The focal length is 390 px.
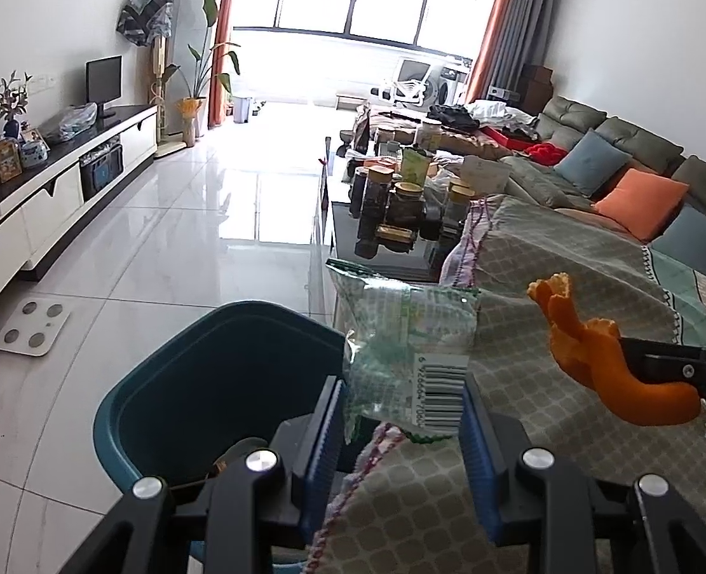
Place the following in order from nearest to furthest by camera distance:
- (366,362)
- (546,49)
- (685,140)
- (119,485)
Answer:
1. (366,362)
2. (119,485)
3. (685,140)
4. (546,49)

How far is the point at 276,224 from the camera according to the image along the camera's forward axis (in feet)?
6.30

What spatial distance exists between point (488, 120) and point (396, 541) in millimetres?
3061

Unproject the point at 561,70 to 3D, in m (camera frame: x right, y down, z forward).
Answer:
(1.842, -2.012, 2.807)

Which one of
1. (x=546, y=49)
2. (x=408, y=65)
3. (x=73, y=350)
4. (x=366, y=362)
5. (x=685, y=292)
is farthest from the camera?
(x=408, y=65)

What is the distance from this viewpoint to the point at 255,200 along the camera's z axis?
2112mm

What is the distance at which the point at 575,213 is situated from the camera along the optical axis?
5.261 feet

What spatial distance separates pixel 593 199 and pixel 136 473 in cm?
233.4

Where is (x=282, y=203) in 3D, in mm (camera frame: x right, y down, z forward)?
(-397, -458, 2120)

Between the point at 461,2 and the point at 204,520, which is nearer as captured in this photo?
the point at 204,520

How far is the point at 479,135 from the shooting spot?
8.343ft

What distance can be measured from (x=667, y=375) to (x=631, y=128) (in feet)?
8.47

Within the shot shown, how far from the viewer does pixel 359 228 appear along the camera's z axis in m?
1.15

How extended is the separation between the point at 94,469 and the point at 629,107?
10.975ft

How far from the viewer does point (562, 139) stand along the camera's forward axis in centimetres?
231.8

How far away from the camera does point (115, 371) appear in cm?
100.9

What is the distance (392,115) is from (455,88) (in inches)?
75.85

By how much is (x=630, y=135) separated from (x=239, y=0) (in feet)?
14.31

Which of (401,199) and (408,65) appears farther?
(408,65)

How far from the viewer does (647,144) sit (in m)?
1.71

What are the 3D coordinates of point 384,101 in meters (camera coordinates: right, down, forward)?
(0.293, -1.961, 3.806)

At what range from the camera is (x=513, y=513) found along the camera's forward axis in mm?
65

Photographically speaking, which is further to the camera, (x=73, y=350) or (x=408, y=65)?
(x=408, y=65)
